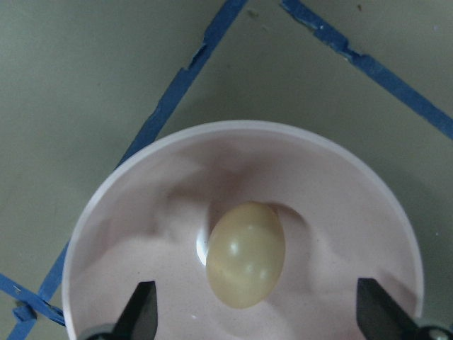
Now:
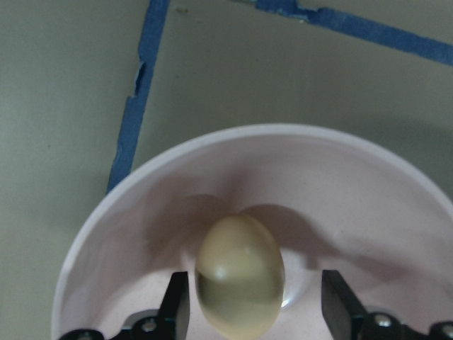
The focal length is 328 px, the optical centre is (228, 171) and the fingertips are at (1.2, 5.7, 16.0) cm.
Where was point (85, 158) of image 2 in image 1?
[126, 105]
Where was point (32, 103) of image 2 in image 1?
[99, 42]
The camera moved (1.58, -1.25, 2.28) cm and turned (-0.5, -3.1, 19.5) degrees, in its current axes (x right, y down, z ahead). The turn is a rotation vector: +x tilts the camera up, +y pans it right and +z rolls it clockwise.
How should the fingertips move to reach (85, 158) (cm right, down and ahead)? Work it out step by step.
Same point in image 1: (126, 105)
Lens distortion: small
Corrected for the turn = (126, 105) rotated by (0.5, 3.1, -19.5) degrees = (128, 138)
Shift in x = 128 - 85 = 43 px
Pixels from centre = 128 - 228 = -100 px
Depth = (focal length * move right - pixels from centre * move ahead) / shift = (328 * 1.58 - (-100) * 2.28) / 43 = (518.24 - (-228)) / 43 = 746.24 / 43 = 17.4 cm
Right of the camera = (x - centre x) * depth / focal length = (85 - 228) * 17.4 / 328 = -7.6 cm
Down from the camera = (y - centre y) * depth / focal length = (158 - 171) * 17.4 / 328 = -0.7 cm
From the fingertips = (right, down, depth) - fingertips = (-7.6, -0.7, 17.4) - (1.2, 5.7, 16.0) = (-8.8, -6.4, 1.4) cm
Is that point where the fingertips would close? no
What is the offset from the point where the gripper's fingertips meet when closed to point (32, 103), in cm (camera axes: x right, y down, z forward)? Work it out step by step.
Same point in image 1: (99, 42)
Lens distortion: small
Corrected for the turn = (99, 42) rotated by (0.5, 3.1, -19.5) degrees = (83, 88)
Shift in x = 83 - 32 = 51 px
Pixels from centre = 83 - 228 = -145 px
Depth = (focal length * move right - pixels from centre * move ahead) / shift = (328 * 1.58 - (-145) * 2.28) / 51 = (518.24 - (-330.6)) / 51 = 848.84 / 51 = 16.6 cm
Right of the camera = (x - centre x) * depth / focal length = (32 - 228) * 16.6 / 328 = -9.9 cm
Down from the camera = (y - centre y) * depth / focal length = (103 - 171) * 16.6 / 328 = -3.4 cm
From the fingertips = (right, down, depth) - fingertips = (-9.9, -3.4, 16.6) - (1.2, 5.7, 16.0) = (-11.1, -9.1, 0.6) cm
Is that point where the fingertips would close? no
